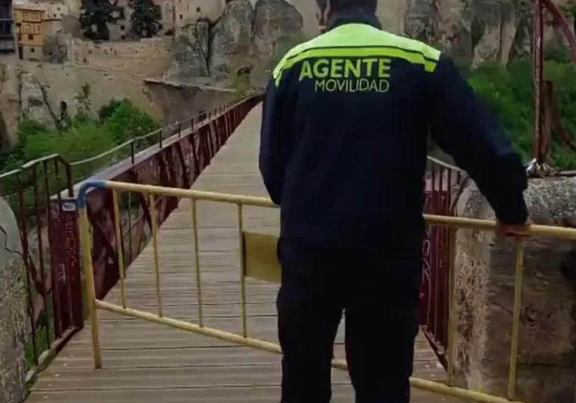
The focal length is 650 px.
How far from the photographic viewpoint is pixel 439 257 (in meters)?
3.92

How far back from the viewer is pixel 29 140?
47.6 m

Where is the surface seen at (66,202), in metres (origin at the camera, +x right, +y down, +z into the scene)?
(-1.31, 0.01, 3.96)

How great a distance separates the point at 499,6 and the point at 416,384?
63.6 metres

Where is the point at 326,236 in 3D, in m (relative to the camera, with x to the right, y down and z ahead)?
(0.12, 0.10, 1.98)

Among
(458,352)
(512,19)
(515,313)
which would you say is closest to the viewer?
(515,313)

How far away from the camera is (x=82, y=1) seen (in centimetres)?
6062

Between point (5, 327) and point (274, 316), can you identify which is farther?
point (274, 316)

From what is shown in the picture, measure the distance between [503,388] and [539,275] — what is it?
0.50 m

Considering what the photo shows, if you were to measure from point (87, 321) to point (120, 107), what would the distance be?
4604 cm

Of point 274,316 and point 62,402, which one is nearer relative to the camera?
point 62,402

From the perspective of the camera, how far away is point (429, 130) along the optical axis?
1984 millimetres

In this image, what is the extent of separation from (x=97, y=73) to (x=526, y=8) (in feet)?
128

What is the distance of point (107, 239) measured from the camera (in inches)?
183

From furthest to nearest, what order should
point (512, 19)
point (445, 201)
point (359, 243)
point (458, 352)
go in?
point (512, 19) → point (445, 201) → point (458, 352) → point (359, 243)

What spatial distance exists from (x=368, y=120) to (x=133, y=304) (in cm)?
319

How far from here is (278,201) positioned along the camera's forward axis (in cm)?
231

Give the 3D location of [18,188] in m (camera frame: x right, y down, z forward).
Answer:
(-1.33, -0.07, 3.31)

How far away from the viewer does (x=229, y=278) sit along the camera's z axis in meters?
5.18

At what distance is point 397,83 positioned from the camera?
1880mm

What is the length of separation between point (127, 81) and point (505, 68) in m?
34.3

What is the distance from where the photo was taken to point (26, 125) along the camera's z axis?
50.6 m
